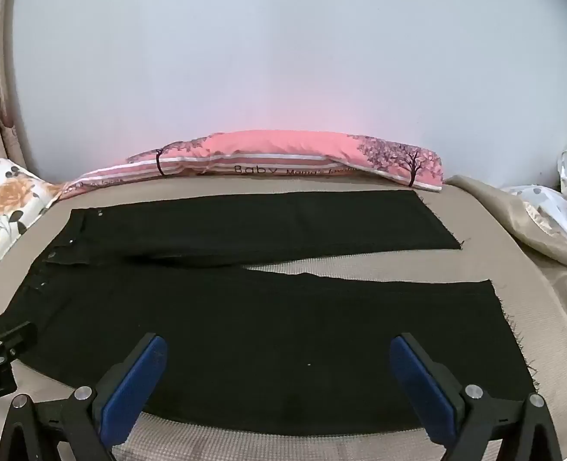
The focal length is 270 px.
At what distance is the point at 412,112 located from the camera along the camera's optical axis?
2.115 feet

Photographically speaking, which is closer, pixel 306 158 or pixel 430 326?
pixel 430 326

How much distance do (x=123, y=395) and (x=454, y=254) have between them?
17.82 inches

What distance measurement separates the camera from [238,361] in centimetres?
23.9

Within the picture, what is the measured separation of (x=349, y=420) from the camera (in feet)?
0.602

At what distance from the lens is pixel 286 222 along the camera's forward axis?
1.440 feet

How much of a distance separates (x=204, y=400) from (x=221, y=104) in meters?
0.708

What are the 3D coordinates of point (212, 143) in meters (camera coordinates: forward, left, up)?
(0.574, 0.160, 0.202)

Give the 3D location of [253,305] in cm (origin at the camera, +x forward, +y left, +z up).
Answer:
(29.9, 3.5, -8.6)

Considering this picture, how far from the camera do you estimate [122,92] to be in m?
0.650

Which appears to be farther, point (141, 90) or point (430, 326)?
point (141, 90)

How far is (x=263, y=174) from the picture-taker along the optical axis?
585 mm

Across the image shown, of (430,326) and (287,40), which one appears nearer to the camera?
(430,326)

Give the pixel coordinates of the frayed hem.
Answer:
(514, 329)

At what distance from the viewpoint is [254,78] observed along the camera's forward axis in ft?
2.091

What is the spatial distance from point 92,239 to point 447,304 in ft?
1.910

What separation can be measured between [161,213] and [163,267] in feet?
0.523

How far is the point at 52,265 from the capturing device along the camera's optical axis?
34.6 cm
